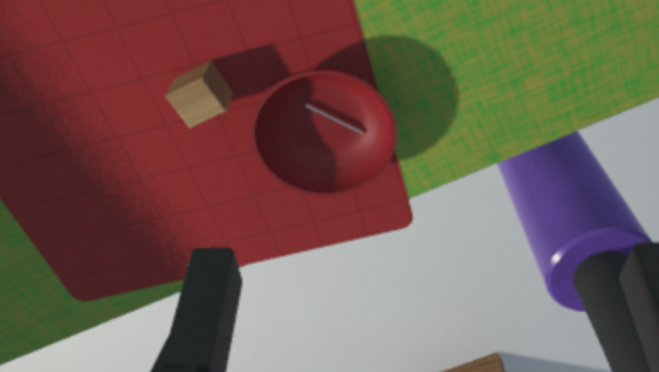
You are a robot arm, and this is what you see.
<question>depth of the bowl at (320, 140)
I need it in metres.</question>
<answer>0.412</answer>
<question>More than 0.8 metres between the camera and the block at (200, 93)? Write 1 for yes and 0 for no.</question>
<answer>0</answer>
<question>pixel (288, 152) vs pixel (140, 328), which is further away</question>
<answer>pixel (140, 328)</answer>
